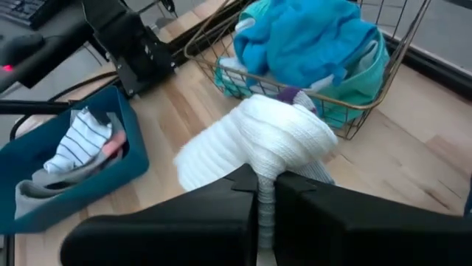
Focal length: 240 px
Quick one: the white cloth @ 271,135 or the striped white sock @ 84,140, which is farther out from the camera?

The striped white sock, I'd say.

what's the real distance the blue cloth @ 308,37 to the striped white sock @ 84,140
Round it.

~16 in

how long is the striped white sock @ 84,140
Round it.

Somewhere around 4 in.

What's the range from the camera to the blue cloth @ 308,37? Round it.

Looks like 11 in.

